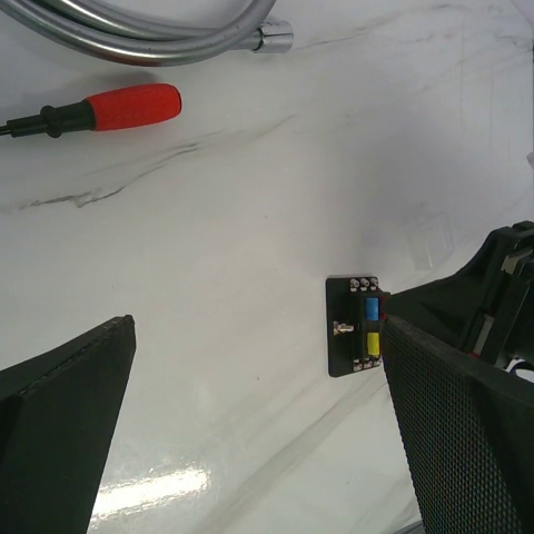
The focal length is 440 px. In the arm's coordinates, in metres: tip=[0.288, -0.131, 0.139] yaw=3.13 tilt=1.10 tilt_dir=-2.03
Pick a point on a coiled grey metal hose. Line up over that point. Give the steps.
Coiled grey metal hose: at (105, 32)
Spot straight below the gripper: (97, 309)
Gap right in the picture ≈ -0.006 m
Gap up in the picture ≈ 0.155 m
Picture right, in the arm's axes = (cos(yaw), sin(yaw)) = (cos(3.13), sin(3.13)) = (-1.000, 0.012)
Picture up, in the arm's axes = (-sin(yaw), cos(yaw)) = (-0.012, -1.000)
Move = gap right × picture right + gap up × picture up = -0.006 × (-1.000, 0.012) + 0.155 × (-0.012, -1.000) = (0.004, -0.155) m
Goal = tip + move = (0.288, -0.131) + (0.004, -0.155) = (0.292, -0.286) m
Distance to move = √(0.004² + (-0.155)²) = 0.155 m
Lined up already (within 0.02 m)? 0.155 ≥ 0.02, so no
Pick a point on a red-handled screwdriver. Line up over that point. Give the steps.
Red-handled screwdriver: at (137, 106)
Spot straight below the gripper: (97, 309)
Gap right in the picture ≈ 0.013 m
Gap up in the picture ≈ 0.116 m
Picture right, in the arm's axes = (cos(yaw), sin(yaw)) = (cos(3.13), sin(3.13)) = (-1.000, 0.012)
Picture up, in the arm's axes = (-sin(yaw), cos(yaw)) = (-0.012, -1.000)
Move = gap right × picture right + gap up × picture up = 0.013 × (-1.000, 0.012) + 0.116 × (-0.012, -1.000) = (-0.014, -0.116) m
Goal = tip + move = (0.288, -0.131) + (-0.014, -0.116) = (0.274, -0.247) m
Distance to move = √((-0.014)² + (-0.116)²) = 0.117 m
Lined up already (within 0.02 m)? 0.117 ≥ 0.02, so no
